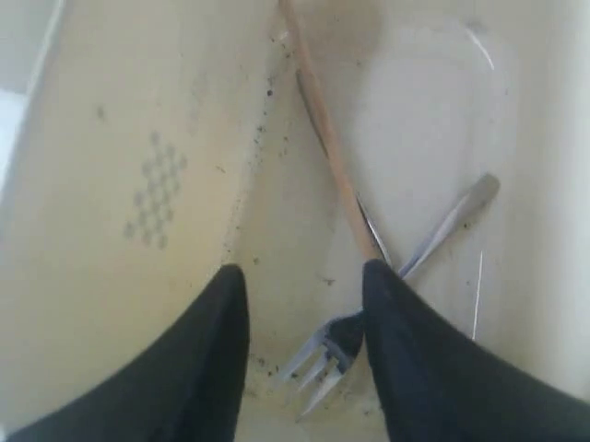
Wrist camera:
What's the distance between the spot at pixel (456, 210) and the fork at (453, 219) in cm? Around 0.6 cm.
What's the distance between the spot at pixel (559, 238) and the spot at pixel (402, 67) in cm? Around 13.5 cm.
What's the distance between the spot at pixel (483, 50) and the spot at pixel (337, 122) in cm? Around 10.1 cm.
